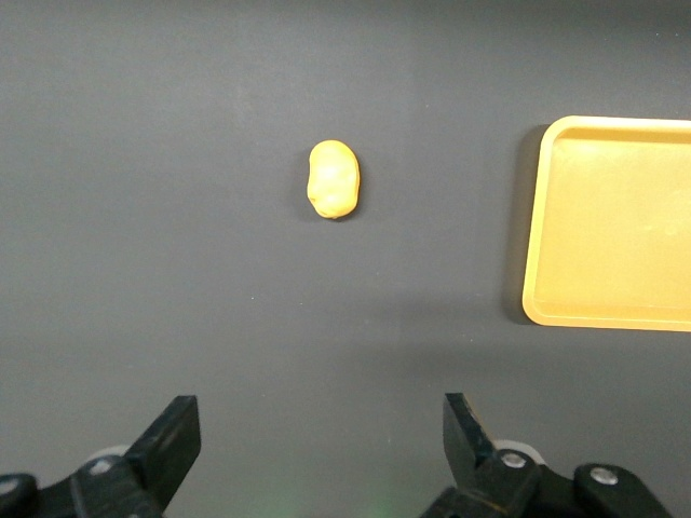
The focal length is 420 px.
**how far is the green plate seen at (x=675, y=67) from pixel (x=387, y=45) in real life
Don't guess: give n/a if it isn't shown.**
n/a

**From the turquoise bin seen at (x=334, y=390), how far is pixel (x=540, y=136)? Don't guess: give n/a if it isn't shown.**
n/a

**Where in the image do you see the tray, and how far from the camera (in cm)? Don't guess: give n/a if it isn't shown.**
(x=537, y=217), 53.0 cm

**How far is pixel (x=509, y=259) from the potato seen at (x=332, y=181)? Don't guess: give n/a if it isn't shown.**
25.8 cm

